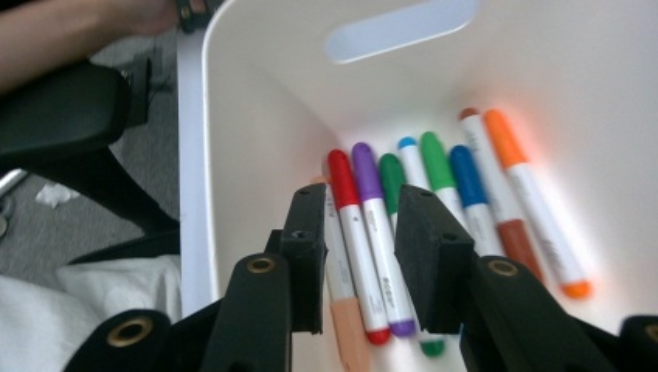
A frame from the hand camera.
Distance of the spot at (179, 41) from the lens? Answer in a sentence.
The spot at (179, 41) sits 34.6 cm from the camera.
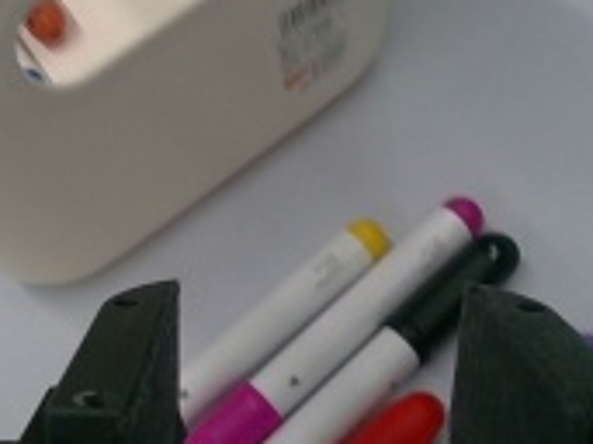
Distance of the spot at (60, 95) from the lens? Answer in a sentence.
The spot at (60, 95) sits 18.2 cm from the camera.
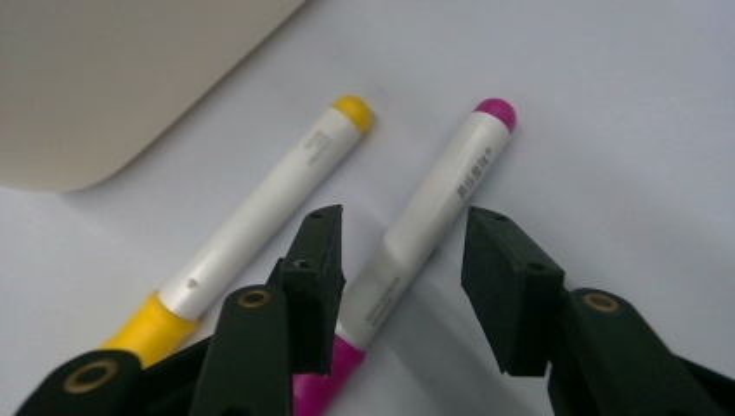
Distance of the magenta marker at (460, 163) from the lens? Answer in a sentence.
The magenta marker at (460, 163) sits 12.2 cm from the camera.
